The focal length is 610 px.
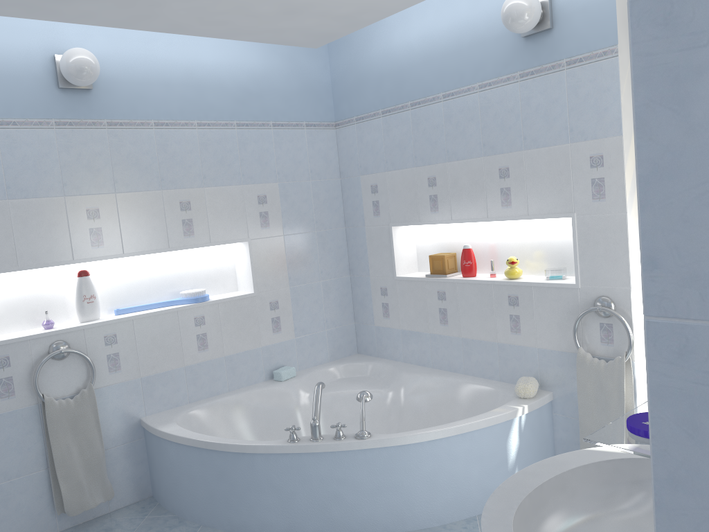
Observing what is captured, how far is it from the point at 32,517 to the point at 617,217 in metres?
3.11

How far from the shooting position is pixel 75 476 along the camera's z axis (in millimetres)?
3052

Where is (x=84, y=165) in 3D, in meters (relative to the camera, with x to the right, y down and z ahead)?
(-1.38, -0.51, 3.14)

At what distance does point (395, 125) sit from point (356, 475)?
6.71 feet

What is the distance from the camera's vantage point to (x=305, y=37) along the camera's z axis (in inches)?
130

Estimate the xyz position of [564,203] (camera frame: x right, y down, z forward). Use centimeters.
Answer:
(100, -30, 291)

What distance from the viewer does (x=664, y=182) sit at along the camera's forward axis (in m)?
0.63

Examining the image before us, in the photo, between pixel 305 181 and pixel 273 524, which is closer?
pixel 273 524

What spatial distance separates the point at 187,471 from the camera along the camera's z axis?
302cm

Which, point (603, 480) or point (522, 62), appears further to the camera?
point (522, 62)

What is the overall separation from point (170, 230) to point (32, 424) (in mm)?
1199

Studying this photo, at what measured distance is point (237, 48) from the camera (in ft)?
12.1

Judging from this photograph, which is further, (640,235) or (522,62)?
(522,62)

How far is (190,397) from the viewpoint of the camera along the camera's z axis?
3519mm

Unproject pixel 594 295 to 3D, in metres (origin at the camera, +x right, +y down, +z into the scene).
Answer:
(1.12, 0.14, 2.85)

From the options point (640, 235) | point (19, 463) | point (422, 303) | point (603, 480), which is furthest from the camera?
point (422, 303)

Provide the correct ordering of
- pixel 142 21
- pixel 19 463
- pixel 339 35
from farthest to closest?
1. pixel 339 35
2. pixel 19 463
3. pixel 142 21

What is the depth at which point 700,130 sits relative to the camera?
1.95 ft

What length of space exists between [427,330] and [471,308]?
1.29 feet

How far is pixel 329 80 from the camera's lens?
4.11m

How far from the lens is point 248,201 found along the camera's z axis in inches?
147

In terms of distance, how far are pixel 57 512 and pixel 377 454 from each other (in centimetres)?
165

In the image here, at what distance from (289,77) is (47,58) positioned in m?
1.42
